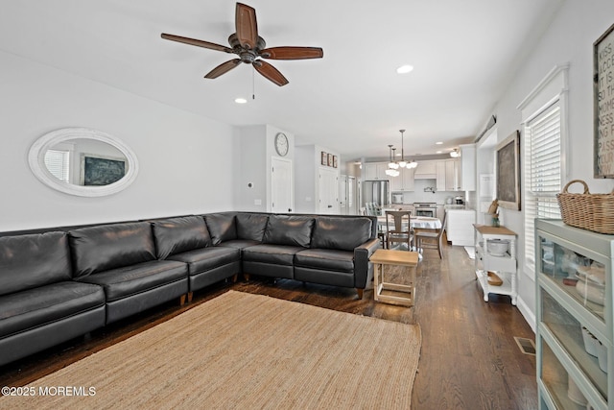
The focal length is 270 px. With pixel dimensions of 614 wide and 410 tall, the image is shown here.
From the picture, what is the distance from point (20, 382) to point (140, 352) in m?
0.68

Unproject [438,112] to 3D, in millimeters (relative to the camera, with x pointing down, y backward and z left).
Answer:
(-1528, -4492, -2188)

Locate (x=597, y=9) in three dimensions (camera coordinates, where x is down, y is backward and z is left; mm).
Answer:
(-1108, -1533, -1643)

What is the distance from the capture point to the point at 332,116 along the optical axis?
467 centimetres

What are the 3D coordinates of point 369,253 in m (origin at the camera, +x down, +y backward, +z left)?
(0.60, -3.31, -0.77)

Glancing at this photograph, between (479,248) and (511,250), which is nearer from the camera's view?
(511,250)

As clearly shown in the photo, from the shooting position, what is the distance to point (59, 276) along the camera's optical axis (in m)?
2.47

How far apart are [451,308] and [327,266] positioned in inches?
55.7

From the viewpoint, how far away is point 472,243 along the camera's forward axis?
6.40 metres

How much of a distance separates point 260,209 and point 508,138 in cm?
406

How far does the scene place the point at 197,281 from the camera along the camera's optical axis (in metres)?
3.19

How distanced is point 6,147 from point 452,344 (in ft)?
14.6

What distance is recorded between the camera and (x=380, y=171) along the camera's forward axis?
930cm

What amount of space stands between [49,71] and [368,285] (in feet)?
14.2

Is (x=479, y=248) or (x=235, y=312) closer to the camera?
(x=235, y=312)

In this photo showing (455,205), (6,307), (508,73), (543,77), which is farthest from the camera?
(455,205)

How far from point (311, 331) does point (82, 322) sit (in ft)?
6.17

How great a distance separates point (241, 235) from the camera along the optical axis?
4.60 m

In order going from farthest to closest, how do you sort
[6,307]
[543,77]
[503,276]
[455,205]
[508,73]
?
[455,205] > [503,276] > [508,73] > [543,77] > [6,307]

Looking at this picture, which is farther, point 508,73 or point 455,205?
point 455,205

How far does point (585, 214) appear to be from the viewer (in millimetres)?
1070

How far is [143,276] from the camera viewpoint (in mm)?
2680

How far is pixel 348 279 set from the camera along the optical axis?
3211 mm
